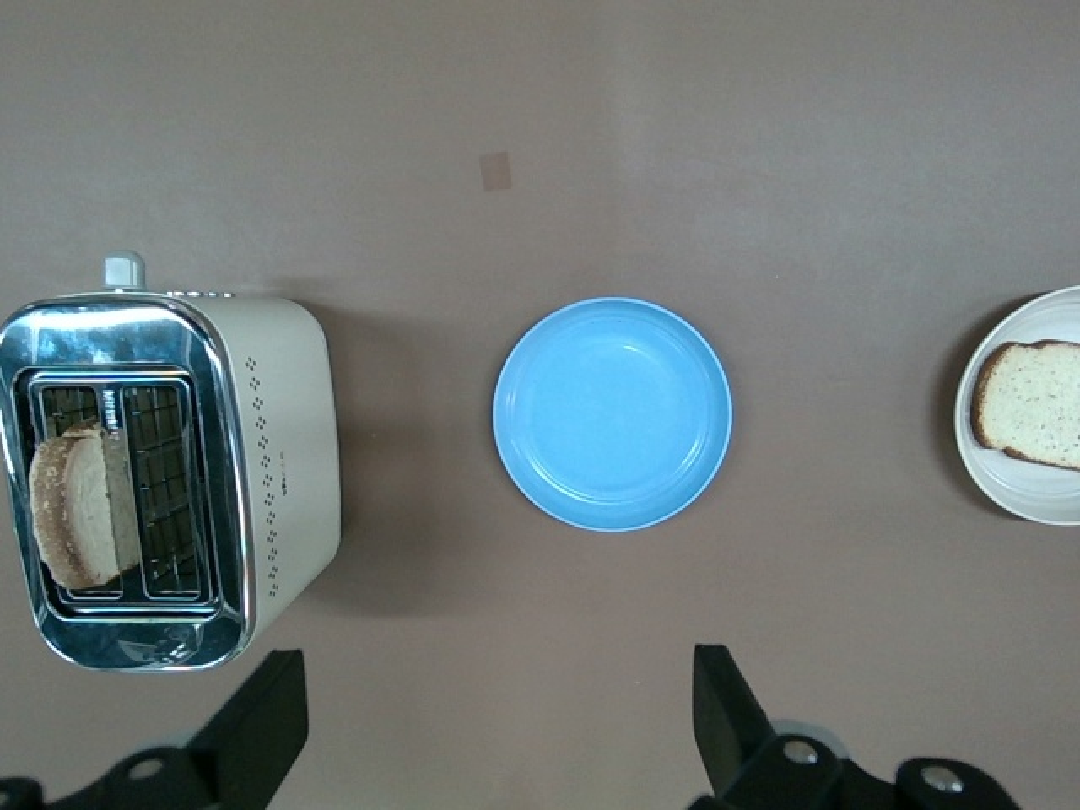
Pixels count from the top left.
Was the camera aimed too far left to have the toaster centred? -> no
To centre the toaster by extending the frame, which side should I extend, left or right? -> left
